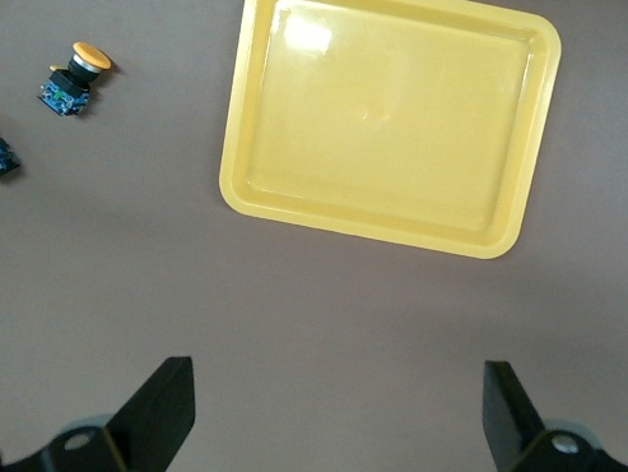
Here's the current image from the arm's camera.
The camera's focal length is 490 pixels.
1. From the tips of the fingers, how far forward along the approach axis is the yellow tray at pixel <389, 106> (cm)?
40.2 centimeters
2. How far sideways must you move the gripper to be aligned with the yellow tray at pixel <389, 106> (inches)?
right: 1.1 inches
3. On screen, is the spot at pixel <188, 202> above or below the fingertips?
above
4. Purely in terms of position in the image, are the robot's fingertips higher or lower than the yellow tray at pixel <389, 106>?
lower
